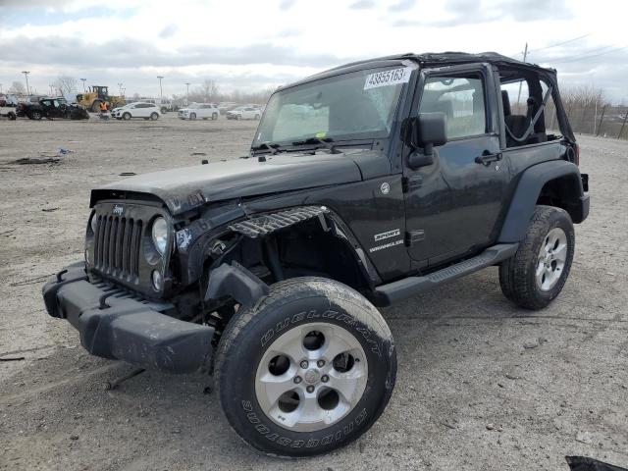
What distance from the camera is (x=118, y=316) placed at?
255 centimetres

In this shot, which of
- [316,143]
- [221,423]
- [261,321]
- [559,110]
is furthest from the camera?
[559,110]

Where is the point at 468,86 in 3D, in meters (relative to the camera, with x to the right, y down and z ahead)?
(1.24, -1.20, 4.05)

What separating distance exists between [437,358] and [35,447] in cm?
265

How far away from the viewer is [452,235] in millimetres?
3818

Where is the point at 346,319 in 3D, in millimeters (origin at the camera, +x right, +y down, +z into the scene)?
(173, 442, 2646)

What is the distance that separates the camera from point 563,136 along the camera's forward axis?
510 centimetres

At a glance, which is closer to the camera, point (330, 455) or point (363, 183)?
point (330, 455)

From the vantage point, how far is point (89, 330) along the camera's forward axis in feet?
8.41

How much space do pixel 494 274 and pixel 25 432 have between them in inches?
182

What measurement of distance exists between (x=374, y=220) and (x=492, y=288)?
2.49 m

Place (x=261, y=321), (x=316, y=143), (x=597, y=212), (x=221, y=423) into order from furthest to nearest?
(x=597, y=212) > (x=316, y=143) > (x=221, y=423) > (x=261, y=321)

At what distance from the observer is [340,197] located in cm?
309

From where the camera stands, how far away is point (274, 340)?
251 cm

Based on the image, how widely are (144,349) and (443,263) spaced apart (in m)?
2.38

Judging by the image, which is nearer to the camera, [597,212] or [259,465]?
[259,465]

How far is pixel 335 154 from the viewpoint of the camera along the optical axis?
3387 millimetres

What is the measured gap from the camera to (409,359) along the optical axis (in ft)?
12.2

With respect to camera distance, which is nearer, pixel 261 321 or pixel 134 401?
pixel 261 321

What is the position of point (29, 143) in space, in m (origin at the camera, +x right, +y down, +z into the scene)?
(-11.68, -3.77, 20.66)

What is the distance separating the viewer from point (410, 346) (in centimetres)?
393

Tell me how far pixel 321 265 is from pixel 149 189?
121 centimetres

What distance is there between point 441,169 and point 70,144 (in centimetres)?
2046
